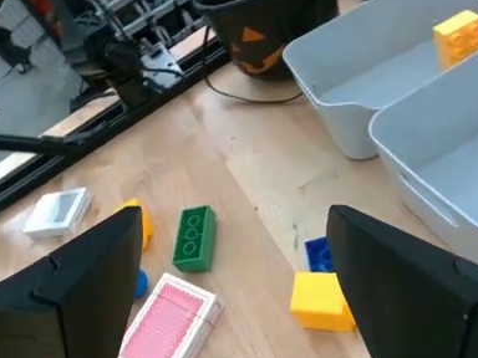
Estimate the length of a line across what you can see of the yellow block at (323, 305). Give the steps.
Actual size ≈ 4.0 cm
Opposite edges: (323, 272), (323, 330)
Size in the image = 330 − 272 = 58 px
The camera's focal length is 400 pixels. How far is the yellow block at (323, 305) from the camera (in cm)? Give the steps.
Distance = focal length × actual size / size in the image = 400 × 4.0 / 58 = 27.6 cm
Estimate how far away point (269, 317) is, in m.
0.323
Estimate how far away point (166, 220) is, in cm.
46.3
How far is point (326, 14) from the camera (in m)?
0.479
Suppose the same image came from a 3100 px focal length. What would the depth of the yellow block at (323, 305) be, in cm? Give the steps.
Distance = focal length × actual size / size in the image = 3100 × 4.0 / 58 = 213.8 cm
